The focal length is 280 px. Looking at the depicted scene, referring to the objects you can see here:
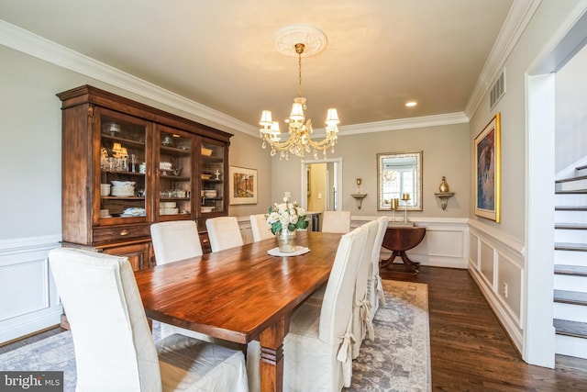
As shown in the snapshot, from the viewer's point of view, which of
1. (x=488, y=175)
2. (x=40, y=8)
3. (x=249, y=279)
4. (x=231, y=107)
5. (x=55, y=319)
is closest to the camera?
(x=249, y=279)

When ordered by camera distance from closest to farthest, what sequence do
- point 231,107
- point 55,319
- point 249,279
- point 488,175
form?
point 249,279, point 55,319, point 488,175, point 231,107

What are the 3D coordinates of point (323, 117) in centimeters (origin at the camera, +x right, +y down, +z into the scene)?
(50, -132, 478)

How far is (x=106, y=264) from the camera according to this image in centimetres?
89

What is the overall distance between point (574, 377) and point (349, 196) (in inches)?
152

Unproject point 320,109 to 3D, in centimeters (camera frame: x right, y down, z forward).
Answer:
(41, -132, 434)

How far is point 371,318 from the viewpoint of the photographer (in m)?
2.55

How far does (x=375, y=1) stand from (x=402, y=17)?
0.31 meters

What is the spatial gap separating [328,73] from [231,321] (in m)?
2.77

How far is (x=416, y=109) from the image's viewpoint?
4355 mm

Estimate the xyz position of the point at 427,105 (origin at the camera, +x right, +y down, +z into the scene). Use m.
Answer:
(1.97, -1.33, 4.16)

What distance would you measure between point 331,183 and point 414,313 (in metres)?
4.41

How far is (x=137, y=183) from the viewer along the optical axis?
9.85ft

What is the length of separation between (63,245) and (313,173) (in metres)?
5.24

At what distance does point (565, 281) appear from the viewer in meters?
2.44

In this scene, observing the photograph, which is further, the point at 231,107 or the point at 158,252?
the point at 231,107

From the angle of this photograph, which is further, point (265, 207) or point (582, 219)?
point (265, 207)

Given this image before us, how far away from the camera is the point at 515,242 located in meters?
2.31

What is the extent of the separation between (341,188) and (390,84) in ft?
8.03

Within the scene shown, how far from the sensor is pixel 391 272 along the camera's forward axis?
4512 millimetres

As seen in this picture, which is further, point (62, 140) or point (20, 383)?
point (62, 140)

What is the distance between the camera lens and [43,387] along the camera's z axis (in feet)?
5.81

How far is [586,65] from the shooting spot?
3.31 meters
